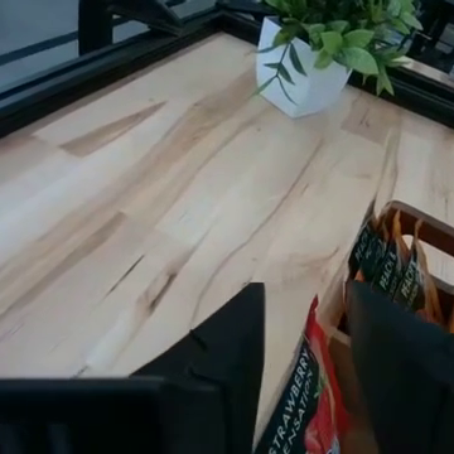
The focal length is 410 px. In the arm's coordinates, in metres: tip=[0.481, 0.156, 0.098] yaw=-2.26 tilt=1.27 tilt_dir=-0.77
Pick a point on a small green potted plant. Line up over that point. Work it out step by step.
Small green potted plant: at (329, 38)
Where the gripper would land: (287, 352)
Gap right in the image ~ 0.024 m
Gap up in the image ~ 0.231 m
Image right, in the arm's axes = (cos(yaw), sin(yaw)) = (cos(-2.26), sin(-2.26)) = (-0.636, -0.772)
Image up, in the arm's axes = (-sin(yaw), cos(yaw)) = (0.772, -0.636)
Move = gap right * image right + gap up * image up = 0.024 * (-0.636, -0.772) + 0.231 * (0.772, -0.636) = (0.163, -0.165) m
New position = tip + move = (0.481, 0.156) + (0.163, -0.165) = (0.644, -0.009) m
Length of the move = sqrt(0.163**2 + (-0.165)**2) = 0.232 m
Lined up to begin with (within 0.02 m)? 0.232 >= 0.02, so no
